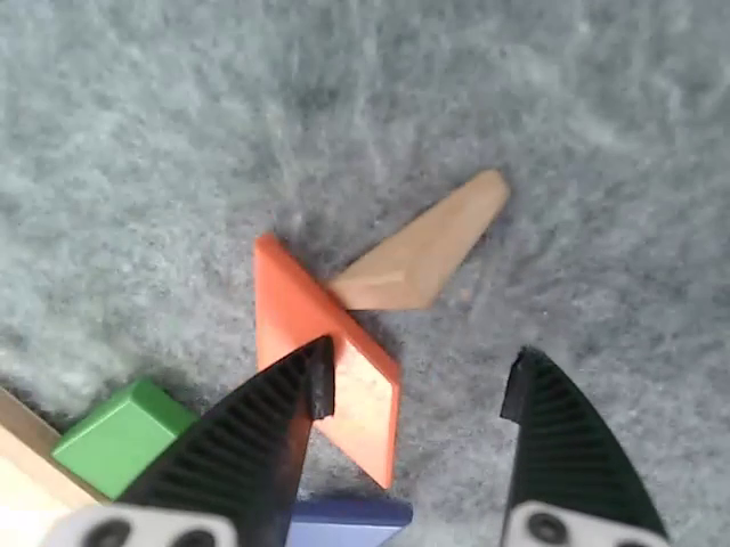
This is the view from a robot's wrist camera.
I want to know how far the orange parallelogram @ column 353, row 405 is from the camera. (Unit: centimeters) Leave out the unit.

12.5

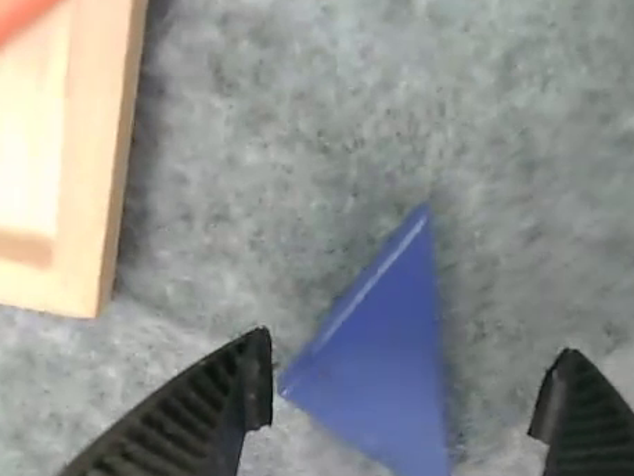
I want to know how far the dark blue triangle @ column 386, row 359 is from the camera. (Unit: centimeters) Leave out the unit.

12.8

